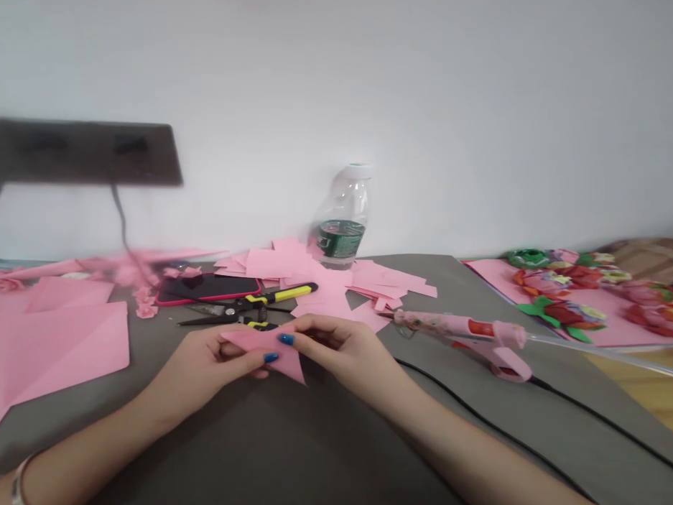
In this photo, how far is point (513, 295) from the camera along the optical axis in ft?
1.59

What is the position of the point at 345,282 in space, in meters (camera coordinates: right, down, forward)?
(0.010, 0.062, 0.369)

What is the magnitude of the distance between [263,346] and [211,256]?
23.8 cm

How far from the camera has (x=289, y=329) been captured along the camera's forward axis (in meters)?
0.21

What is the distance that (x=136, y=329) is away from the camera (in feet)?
0.68

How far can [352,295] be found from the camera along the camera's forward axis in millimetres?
363

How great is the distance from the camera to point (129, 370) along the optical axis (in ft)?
0.58

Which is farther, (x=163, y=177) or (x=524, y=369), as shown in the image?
(x=524, y=369)

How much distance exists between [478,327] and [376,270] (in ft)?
0.60

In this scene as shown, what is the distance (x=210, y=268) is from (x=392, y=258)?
0.35 metres

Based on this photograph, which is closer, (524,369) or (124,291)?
(124,291)

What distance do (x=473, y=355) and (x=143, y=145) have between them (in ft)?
1.59

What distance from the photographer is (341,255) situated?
0.35m

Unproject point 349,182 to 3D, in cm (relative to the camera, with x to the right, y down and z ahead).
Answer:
(1.3, -11.3, 29.6)

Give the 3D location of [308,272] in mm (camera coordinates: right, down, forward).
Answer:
(-44, 42, 360)

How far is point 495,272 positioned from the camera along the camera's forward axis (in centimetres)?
53.4

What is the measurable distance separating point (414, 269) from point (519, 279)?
0.16 m

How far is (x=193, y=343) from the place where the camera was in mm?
170

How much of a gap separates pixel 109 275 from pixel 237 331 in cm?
24.9

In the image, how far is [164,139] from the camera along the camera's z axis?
0.632 feet
